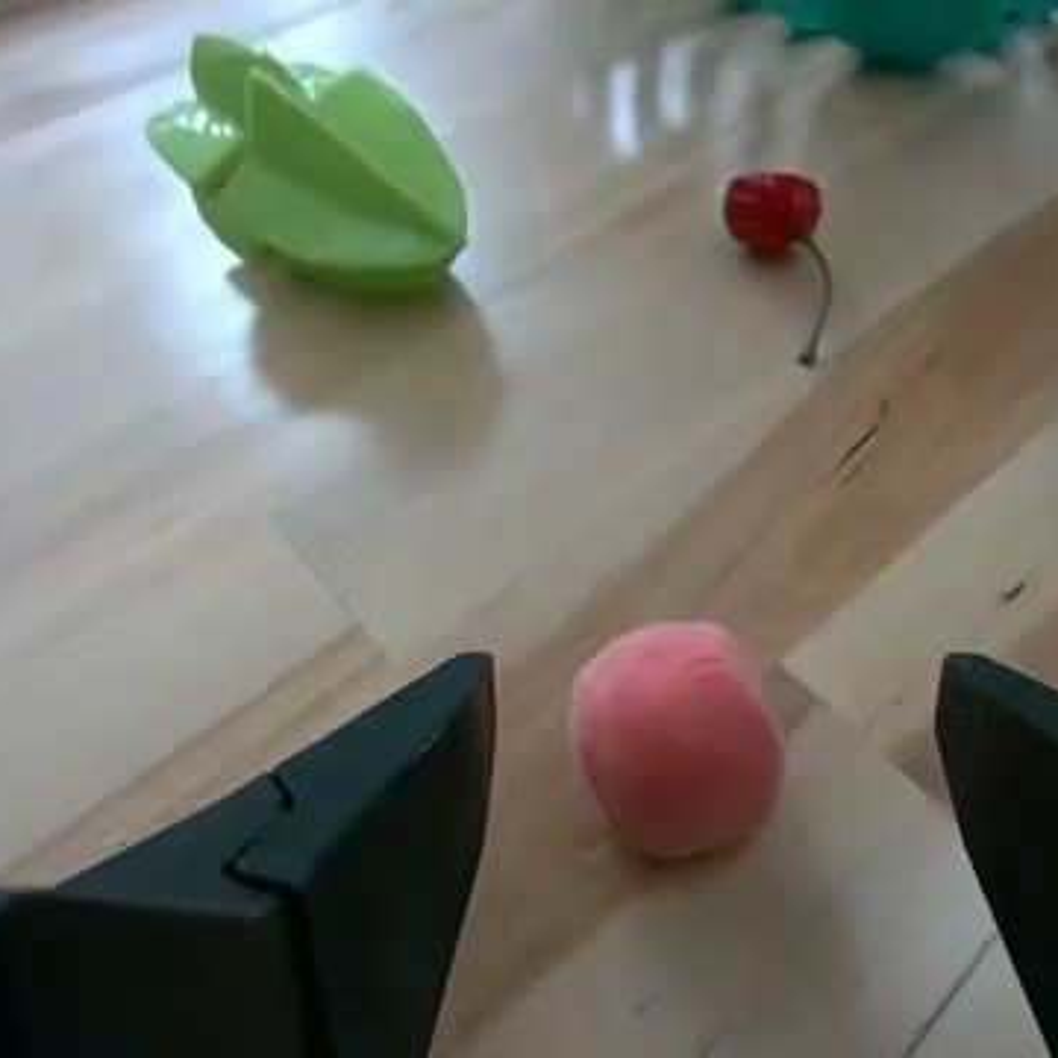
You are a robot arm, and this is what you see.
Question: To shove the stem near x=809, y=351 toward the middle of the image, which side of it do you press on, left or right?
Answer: right

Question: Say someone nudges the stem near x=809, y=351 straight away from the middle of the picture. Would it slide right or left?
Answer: right

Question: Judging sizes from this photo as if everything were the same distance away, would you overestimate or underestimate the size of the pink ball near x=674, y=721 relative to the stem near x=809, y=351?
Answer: overestimate

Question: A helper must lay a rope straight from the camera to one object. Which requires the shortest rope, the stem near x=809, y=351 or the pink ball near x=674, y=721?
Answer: the pink ball

